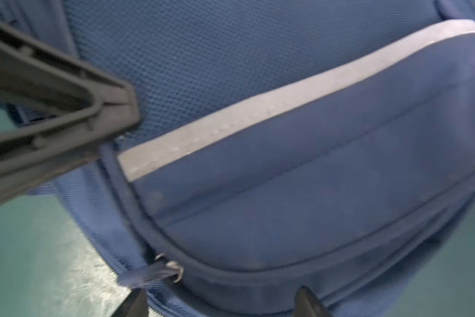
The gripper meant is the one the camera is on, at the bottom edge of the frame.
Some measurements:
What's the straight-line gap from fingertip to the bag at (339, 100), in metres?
0.101 m
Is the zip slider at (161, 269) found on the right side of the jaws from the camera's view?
No
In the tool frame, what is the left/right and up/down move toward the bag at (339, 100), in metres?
Right: 0.060 m, up: 0.059 m
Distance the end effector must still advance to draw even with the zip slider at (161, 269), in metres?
0.009 m
